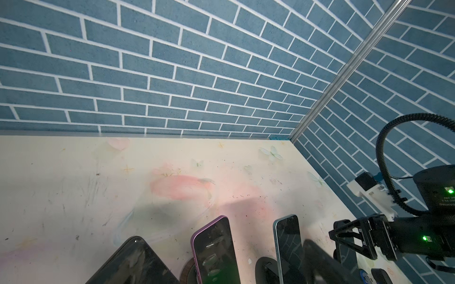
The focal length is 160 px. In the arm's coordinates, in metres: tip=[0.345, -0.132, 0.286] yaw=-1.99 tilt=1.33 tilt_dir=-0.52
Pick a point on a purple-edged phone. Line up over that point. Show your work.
Purple-edged phone: pixel (212, 245)
Spot straight below the gripper: below the image
Offset right in the image ≈ 0.048 m
Offset up in the image ≈ 0.063 m
Image right, in the arm's axes = (cos(yaw), sin(yaw)) = (cos(-1.99), sin(-1.99)) = (-0.407, -0.913)
Image up, in the arm's axes = (-sin(yaw), cos(yaw)) = (0.913, -0.407)
Move = offset right × image right + offset up × image up = 0.048 × (-0.407, -0.913) + 0.063 × (0.913, -0.407) = (0.038, -0.069) m
Target = tip + move = (0.345, -0.132) + (0.038, -0.069) = (0.383, -0.201) m
Length of the move = √(0.038² + (-0.069)²) = 0.079 m
Lined up before the move (within 0.02 m)? 0.079 ≥ 0.02, so no
